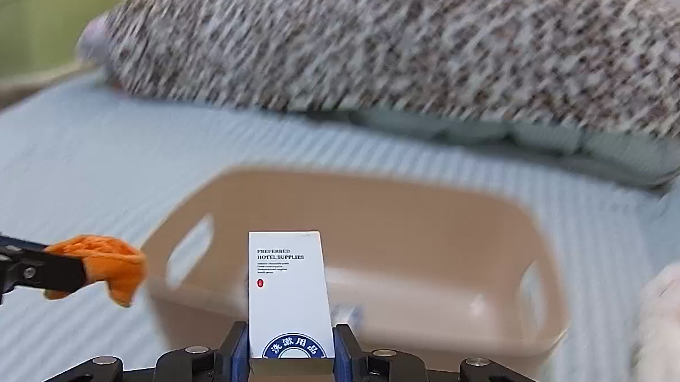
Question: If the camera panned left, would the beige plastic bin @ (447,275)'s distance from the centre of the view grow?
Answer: yes

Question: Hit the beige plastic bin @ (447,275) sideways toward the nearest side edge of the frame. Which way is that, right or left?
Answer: right

